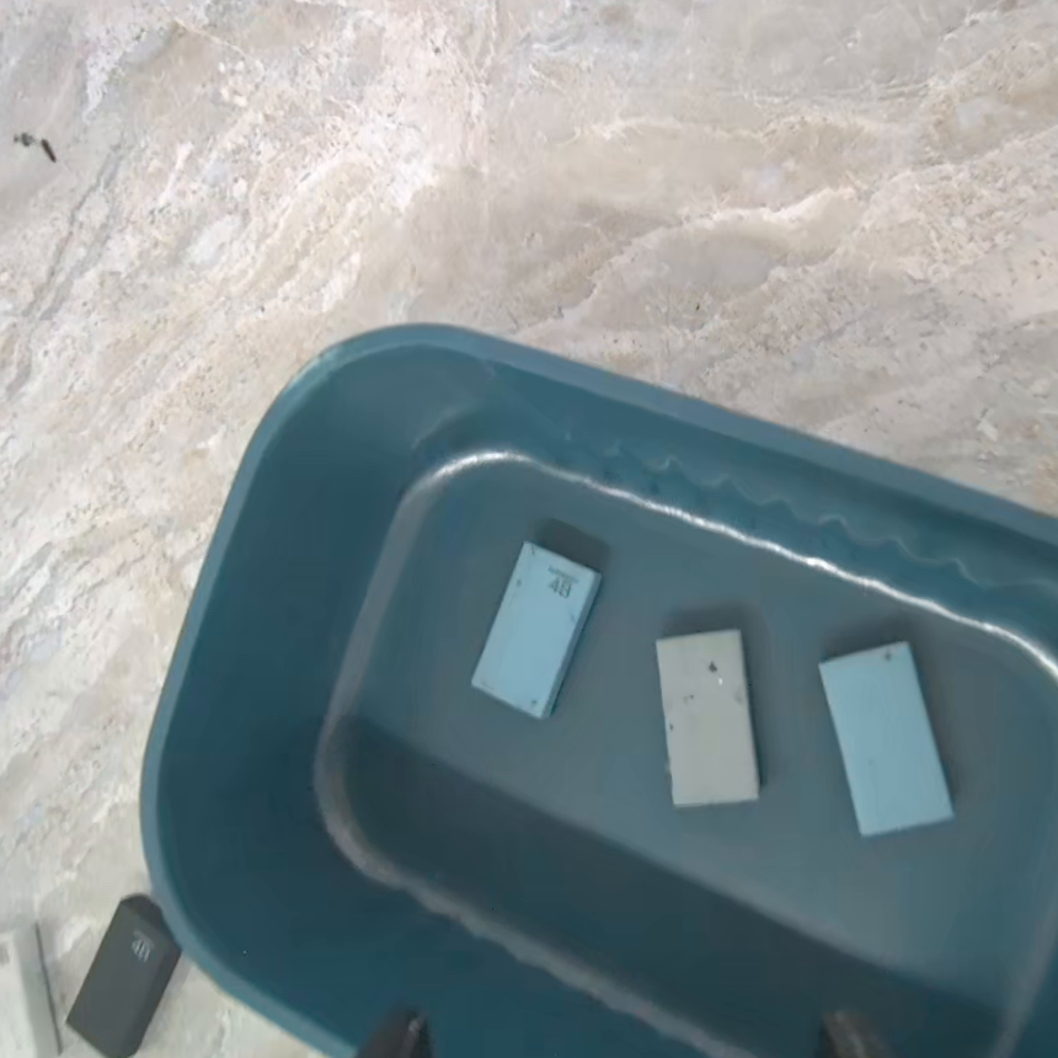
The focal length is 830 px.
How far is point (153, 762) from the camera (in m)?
0.212
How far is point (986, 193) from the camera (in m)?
0.240
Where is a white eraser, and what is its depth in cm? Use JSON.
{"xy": [5, 958], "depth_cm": 28.7}
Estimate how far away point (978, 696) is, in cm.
22.6
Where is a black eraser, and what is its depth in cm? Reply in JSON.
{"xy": [135, 958], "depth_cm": 27.4}
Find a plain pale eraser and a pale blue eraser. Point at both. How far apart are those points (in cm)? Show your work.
Plain pale eraser: at (701, 666), depth ≈ 23.5 cm
Pale blue eraser: at (538, 625), depth ≈ 24.6 cm
Difference across the image ≈ 4.9 cm
Depth difference = 24.6 − 23.5 = 1.1 cm
Straight-line distance = √(difference across the image² + depth difference²) = √(4.9² + 1.1²) = 5.0 cm
